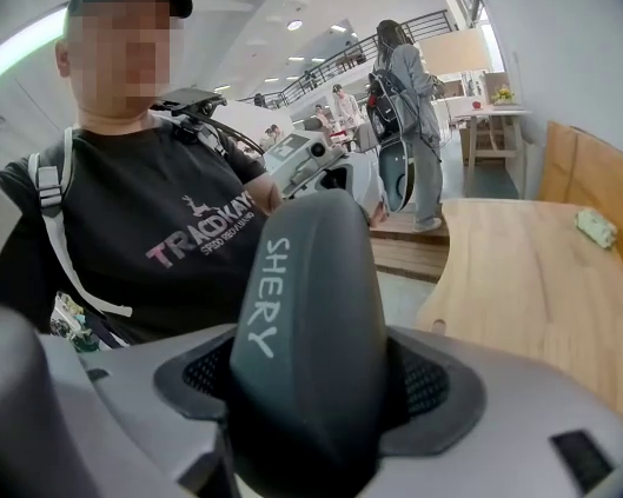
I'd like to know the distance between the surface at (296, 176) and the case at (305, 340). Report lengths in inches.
8.0

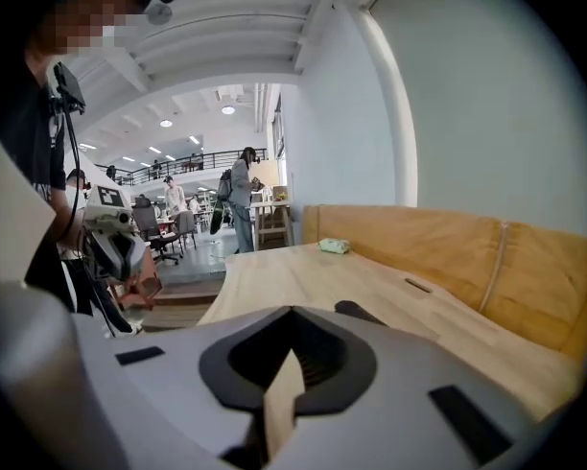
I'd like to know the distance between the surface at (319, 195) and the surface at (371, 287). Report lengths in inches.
42.2

